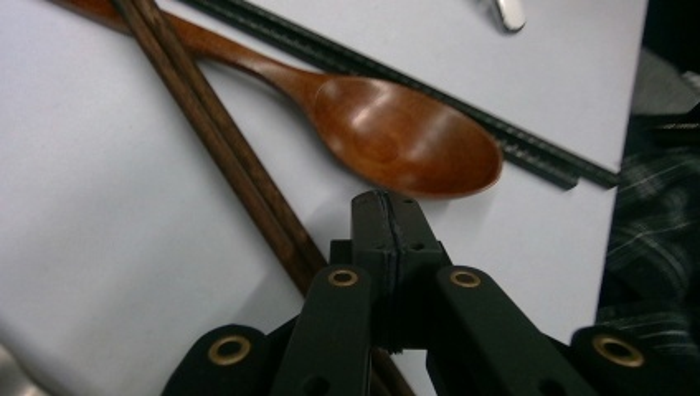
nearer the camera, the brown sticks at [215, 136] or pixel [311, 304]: pixel [311, 304]
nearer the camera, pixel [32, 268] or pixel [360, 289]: pixel [360, 289]
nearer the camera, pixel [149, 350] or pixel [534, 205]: pixel [149, 350]
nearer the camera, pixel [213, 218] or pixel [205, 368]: pixel [205, 368]
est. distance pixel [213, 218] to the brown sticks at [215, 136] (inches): 1.0
